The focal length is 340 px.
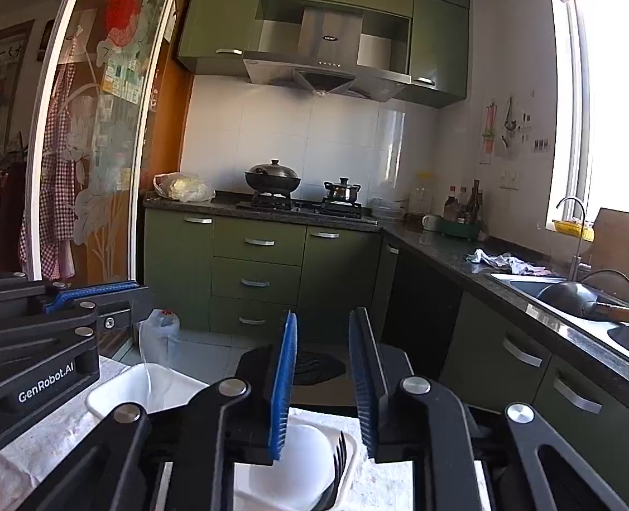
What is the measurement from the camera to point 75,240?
1.087 m

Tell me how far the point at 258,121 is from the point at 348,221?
3.150ft

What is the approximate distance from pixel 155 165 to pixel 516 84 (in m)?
2.031

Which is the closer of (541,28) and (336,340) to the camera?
(541,28)

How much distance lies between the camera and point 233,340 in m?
1.905

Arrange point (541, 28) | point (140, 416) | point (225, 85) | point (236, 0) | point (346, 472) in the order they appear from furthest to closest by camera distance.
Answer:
point (225, 85) > point (236, 0) > point (541, 28) > point (346, 472) > point (140, 416)

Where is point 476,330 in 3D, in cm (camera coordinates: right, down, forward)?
(42.2, 19.9, 81.3)

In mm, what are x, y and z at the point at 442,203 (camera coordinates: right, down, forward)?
(814, -325, 2071)

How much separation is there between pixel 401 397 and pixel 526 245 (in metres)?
1.603

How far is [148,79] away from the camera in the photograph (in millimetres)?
1427

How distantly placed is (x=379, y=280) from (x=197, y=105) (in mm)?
1634

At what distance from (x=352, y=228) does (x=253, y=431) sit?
5.631 feet

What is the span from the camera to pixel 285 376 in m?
0.091

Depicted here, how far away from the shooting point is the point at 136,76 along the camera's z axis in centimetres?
130.9

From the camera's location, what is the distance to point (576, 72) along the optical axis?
1.059 metres

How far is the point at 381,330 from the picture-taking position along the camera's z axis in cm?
162.7

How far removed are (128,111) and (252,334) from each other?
4.412 feet

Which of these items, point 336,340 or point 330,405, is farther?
point 336,340

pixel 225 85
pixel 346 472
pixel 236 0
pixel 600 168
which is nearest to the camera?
pixel 346 472

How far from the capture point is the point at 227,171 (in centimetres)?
218.3

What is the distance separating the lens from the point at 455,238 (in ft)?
5.484

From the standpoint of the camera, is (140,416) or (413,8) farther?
(413,8)

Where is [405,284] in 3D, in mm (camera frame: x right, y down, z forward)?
(374, 121, 1382)
